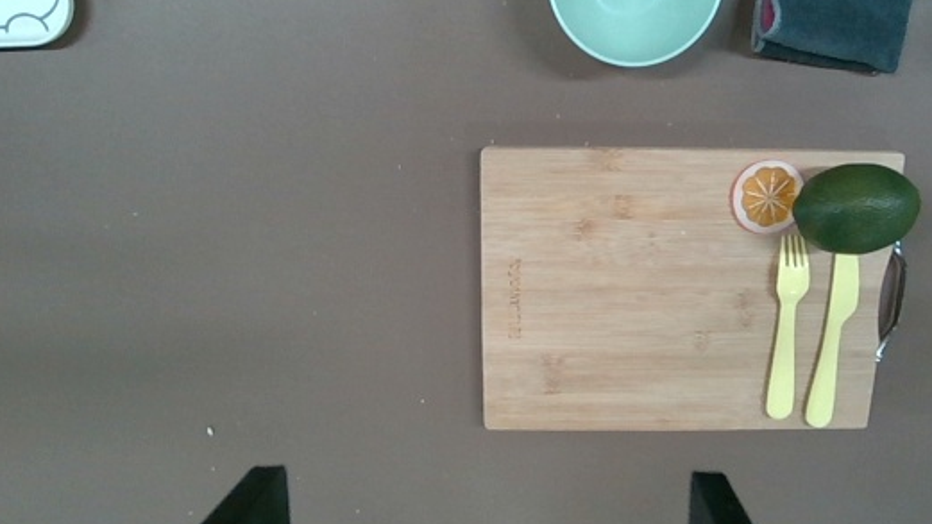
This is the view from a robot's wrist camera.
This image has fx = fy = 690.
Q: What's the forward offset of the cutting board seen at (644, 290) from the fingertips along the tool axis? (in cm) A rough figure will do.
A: 39 cm
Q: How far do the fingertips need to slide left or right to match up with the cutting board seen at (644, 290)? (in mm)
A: 98 mm to the right
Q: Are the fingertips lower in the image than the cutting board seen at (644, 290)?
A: yes
